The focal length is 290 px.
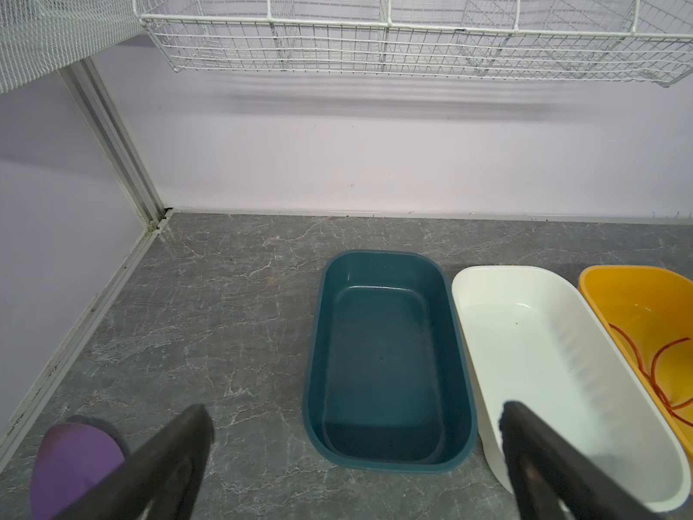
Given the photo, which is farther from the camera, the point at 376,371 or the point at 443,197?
the point at 443,197

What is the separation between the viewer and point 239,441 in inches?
12.46

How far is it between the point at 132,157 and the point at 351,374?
51.9 cm

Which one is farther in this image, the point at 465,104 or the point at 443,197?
the point at 443,197

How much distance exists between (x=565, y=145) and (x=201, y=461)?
2.141ft

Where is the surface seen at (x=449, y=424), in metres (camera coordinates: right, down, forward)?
(0.110, 0.163, 0.311)

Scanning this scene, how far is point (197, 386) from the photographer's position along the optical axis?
0.354 m

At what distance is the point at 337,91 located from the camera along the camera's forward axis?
18.17 inches

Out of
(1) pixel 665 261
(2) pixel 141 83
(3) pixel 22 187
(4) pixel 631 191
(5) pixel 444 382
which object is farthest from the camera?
(4) pixel 631 191

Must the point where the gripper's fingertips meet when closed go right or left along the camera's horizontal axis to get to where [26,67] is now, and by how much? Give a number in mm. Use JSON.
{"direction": "left", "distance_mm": 242}

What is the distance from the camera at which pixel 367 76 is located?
1.469ft

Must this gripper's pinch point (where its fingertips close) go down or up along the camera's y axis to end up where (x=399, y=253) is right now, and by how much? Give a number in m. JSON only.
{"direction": "up", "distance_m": 0.059}

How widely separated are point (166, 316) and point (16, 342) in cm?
16.6

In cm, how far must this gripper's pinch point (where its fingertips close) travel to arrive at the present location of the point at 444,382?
28.5

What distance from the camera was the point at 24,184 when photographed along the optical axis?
375 mm

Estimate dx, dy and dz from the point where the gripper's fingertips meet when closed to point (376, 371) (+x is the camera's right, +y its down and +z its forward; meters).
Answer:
(0.037, 0.078, 0.267)

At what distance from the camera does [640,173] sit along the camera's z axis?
544 millimetres

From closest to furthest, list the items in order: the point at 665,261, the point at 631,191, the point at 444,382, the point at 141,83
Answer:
the point at 444,382 → the point at 141,83 → the point at 665,261 → the point at 631,191

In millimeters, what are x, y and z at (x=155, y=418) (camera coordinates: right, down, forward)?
(-213, 165, 331)

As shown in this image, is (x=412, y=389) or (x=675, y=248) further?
(x=675, y=248)

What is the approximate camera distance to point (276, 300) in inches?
17.21

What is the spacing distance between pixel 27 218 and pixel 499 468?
608 millimetres

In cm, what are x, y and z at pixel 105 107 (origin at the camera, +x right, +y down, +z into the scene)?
(-38.5, -22.8, 46.8)

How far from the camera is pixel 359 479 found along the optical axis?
0.295 meters

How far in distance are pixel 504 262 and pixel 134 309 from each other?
22.83 inches

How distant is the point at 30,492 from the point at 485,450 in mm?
439

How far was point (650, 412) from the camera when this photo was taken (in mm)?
277
